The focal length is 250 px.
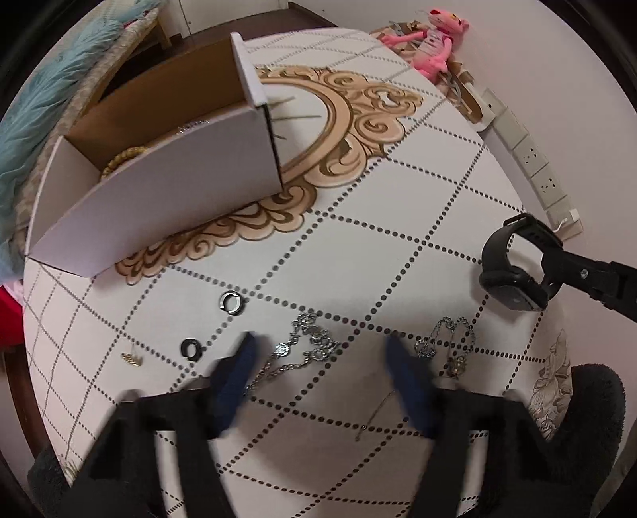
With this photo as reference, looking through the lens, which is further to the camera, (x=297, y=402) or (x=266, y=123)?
(x=297, y=402)

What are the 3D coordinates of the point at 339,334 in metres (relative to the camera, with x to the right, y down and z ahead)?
(0.010, 0.034, 0.128)

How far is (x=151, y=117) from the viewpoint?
0.464 feet

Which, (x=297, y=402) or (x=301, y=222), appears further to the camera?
(x=301, y=222)

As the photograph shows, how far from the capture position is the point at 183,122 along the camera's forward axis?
0.164m

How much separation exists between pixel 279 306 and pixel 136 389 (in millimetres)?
119

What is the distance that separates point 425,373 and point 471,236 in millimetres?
105

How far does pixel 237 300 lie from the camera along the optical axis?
0.131 metres

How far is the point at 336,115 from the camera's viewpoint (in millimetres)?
167

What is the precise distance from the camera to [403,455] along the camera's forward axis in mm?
109

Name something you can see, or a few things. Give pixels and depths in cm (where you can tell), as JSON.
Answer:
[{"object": "dark ring", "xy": [191, 348]}, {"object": "beaded bracelet", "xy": [124, 159]}, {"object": "silver chain", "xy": [307, 347]}, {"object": "silver ring", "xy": [231, 304]}, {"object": "open cardboard box", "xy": [159, 167], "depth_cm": 8.6}]

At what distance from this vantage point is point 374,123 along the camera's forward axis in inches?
6.52

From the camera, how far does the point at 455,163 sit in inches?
6.21

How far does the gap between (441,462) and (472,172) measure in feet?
0.635

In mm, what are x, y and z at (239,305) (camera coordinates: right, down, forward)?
(-45, 19, 130)

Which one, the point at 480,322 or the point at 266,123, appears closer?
the point at 266,123

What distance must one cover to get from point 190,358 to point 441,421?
0.425ft

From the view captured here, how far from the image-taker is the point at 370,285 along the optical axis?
134 mm
